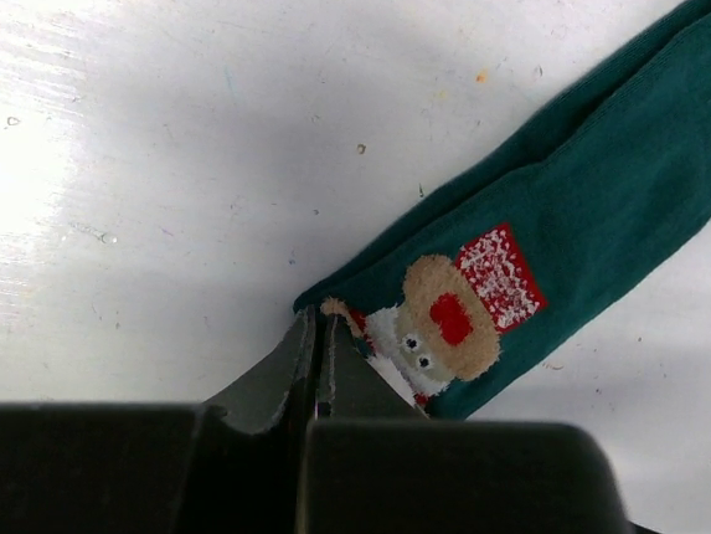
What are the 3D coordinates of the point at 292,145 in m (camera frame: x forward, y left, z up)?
(0.136, 0.018, 0.034)

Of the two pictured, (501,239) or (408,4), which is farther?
(501,239)

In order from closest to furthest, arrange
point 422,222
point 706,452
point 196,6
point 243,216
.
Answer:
point 196,6, point 243,216, point 422,222, point 706,452

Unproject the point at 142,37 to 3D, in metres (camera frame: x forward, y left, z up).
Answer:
(0.113, 0.051, 0.054)

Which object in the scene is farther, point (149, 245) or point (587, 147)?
point (587, 147)

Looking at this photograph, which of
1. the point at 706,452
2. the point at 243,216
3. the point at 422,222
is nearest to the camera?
the point at 243,216

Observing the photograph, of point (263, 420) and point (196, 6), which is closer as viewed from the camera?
point (263, 420)

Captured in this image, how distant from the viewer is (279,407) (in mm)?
77

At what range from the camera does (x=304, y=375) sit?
0.094 meters

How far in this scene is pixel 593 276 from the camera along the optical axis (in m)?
0.183

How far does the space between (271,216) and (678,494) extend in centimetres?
33.9

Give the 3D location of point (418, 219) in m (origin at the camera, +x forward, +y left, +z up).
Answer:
(0.160, -0.021, 0.016)

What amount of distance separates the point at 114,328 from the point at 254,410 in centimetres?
8.3

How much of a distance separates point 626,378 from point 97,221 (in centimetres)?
24.5

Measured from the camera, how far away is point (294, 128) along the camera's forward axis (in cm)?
13.5

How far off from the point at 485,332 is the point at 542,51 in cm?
9.5

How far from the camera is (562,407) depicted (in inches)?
9.22

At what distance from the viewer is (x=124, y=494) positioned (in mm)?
30

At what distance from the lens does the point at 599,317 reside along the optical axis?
0.711 feet

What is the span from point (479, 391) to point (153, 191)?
0.449ft

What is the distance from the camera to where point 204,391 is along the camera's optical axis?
0.158m

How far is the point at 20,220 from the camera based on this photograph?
119 mm

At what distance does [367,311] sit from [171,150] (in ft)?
0.253
